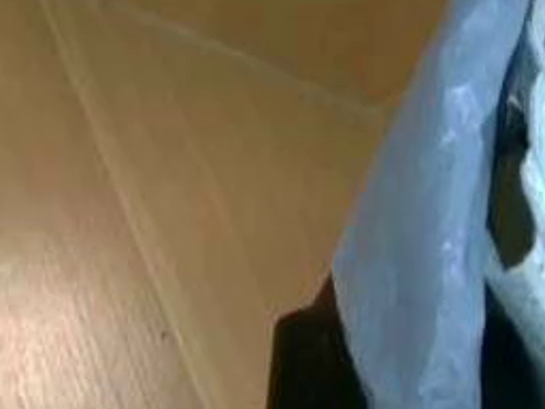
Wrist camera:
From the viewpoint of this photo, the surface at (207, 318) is 359 mm away.
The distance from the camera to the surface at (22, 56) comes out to 388 mm.
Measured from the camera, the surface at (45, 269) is 360 mm away.
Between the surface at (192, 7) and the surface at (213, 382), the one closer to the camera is the surface at (213, 382).
